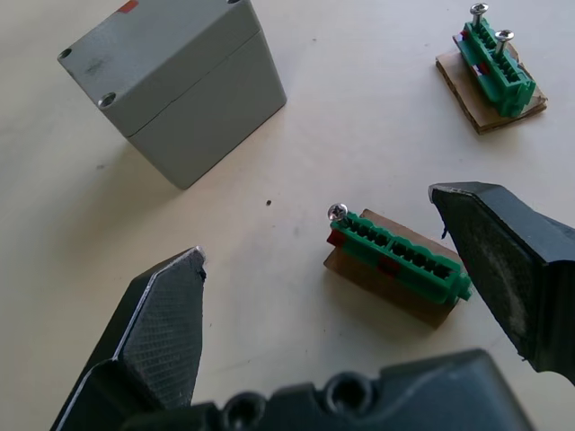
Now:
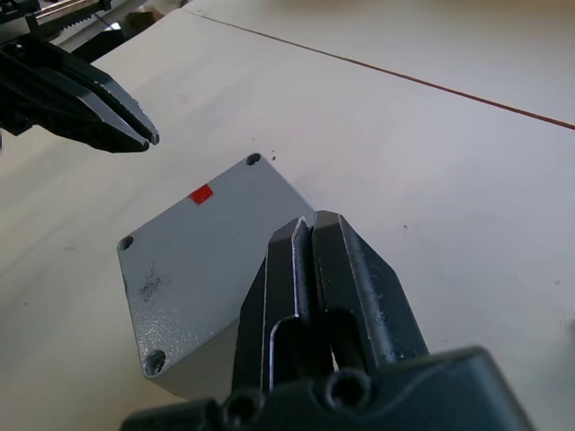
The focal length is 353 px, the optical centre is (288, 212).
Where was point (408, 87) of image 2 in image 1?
out of view
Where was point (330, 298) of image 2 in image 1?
on the gripper
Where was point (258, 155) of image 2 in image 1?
out of view
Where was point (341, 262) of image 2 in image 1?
on the gripper
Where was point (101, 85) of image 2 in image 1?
out of view
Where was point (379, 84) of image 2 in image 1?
out of view
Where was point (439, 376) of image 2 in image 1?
on the gripper
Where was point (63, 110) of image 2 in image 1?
out of view
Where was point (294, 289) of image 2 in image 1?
on the gripper
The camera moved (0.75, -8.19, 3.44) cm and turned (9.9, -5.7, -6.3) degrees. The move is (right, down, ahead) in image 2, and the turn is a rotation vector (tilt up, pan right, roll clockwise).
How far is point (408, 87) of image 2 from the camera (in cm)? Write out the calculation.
Match in image 1: out of view, so can't triangulate
Estimated depth ≈ 24.5 cm
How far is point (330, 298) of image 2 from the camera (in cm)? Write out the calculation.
Match in image 1: it moves with the camera, so can't triangulate
Estimated depth ≈ 6.3 cm
